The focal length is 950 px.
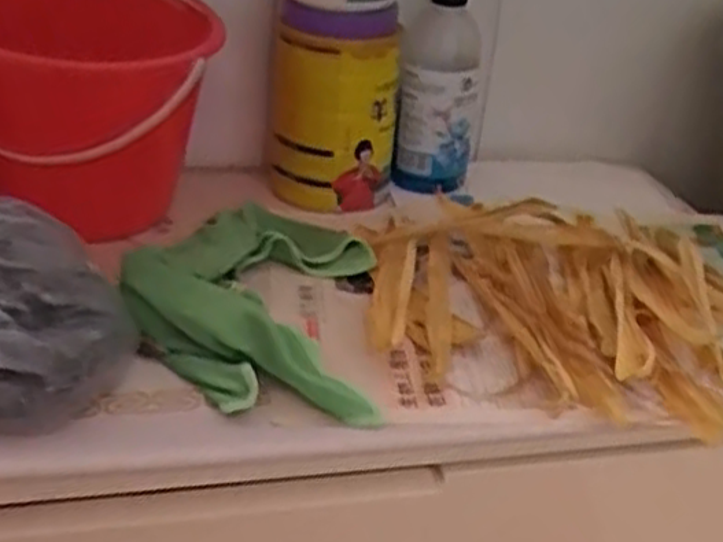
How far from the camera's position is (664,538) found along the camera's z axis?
64.4cm

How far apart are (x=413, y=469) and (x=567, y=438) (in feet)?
0.304

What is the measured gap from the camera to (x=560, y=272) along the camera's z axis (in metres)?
0.694

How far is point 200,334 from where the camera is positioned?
55.4cm

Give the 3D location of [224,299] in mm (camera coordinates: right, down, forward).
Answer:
(-81, 17, 556)

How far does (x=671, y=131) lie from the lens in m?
0.962

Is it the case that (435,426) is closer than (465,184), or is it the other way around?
(435,426)

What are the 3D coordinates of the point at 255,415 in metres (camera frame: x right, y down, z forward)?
(-0.059, 0.080, 0.528)

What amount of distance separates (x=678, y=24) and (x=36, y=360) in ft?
2.268

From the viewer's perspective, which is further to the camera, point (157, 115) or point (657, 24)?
point (657, 24)

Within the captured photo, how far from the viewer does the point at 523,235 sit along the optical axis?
0.708 m

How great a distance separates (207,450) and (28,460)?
91 millimetres

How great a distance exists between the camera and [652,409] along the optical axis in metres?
0.568

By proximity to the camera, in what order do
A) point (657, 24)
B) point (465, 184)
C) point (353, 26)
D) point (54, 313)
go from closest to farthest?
point (54, 313) → point (353, 26) → point (465, 184) → point (657, 24)

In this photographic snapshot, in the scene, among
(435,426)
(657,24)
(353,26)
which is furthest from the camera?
(657,24)

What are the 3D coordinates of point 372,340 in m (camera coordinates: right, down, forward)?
(0.007, 0.044, 0.594)

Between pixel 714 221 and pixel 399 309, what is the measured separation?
314mm

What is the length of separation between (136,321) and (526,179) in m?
0.409

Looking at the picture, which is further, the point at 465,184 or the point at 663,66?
the point at 663,66

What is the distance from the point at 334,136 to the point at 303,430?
29.2 cm

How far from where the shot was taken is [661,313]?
65.1cm

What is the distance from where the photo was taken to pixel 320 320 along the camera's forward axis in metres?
0.610

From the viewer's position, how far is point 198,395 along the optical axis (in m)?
0.543
